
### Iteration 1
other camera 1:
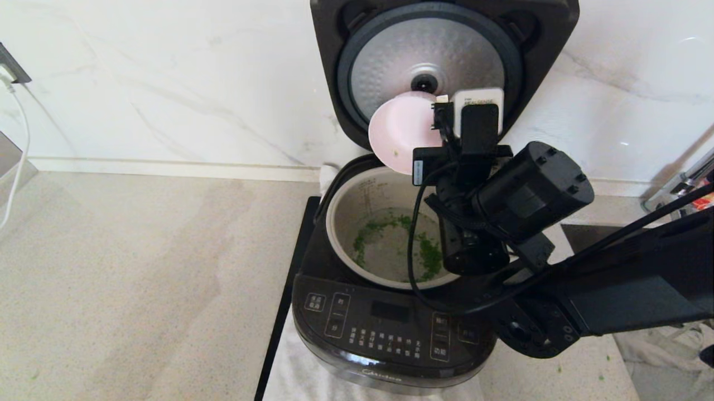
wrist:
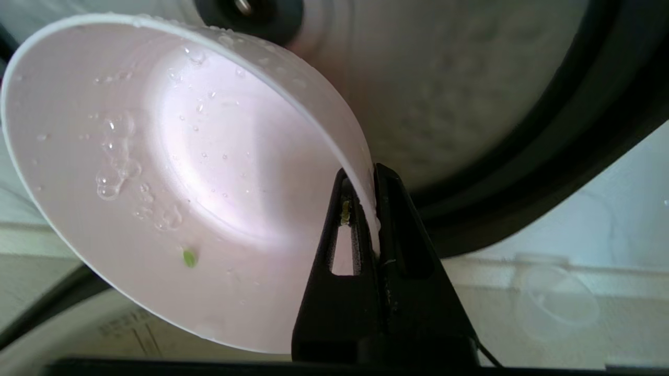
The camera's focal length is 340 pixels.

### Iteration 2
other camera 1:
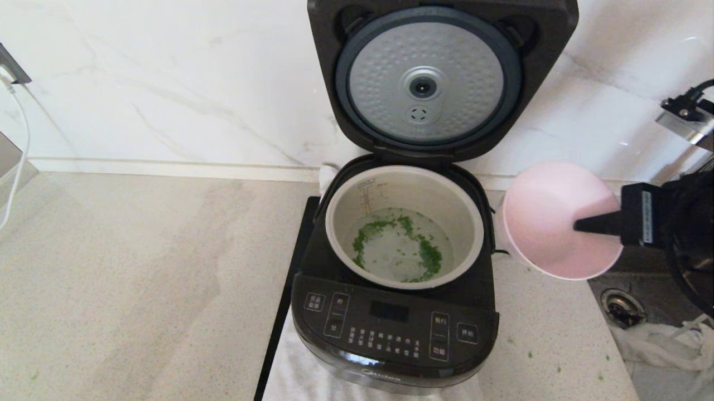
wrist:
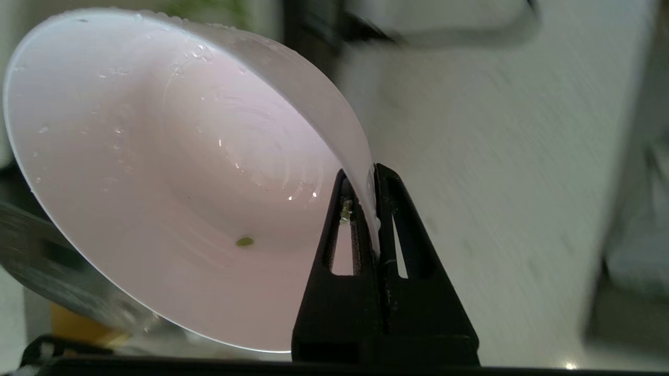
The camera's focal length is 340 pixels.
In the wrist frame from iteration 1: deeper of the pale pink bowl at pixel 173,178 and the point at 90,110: The pale pink bowl at pixel 173,178
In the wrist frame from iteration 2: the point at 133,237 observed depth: 165 mm
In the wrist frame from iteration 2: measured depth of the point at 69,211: 151 mm
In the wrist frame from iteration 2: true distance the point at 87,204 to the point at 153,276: 46 mm
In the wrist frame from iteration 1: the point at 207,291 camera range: 186 mm
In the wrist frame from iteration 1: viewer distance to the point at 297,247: 193 mm
